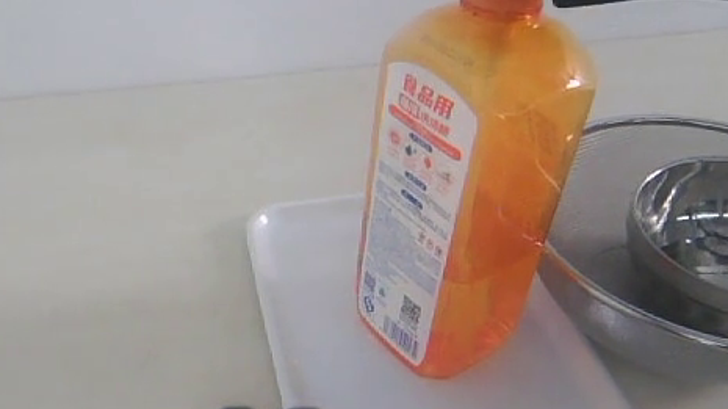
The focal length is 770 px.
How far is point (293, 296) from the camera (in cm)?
51.9
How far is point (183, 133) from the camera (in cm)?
66.5
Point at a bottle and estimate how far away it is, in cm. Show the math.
Pixel: (486, 77)
Opposite edges: (375, 125), (562, 186)
Apparent size = sqrt((562 - 375)^2 + (186 - 125)^2) = 197 px
Actual size ≈ 9.3 cm
Depth = focal length * actual size / apparent size = 770 * 9.3 / 197 = 36.4 cm
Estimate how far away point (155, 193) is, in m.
0.605
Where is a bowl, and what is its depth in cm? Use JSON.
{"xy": [705, 218], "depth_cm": 49.9}
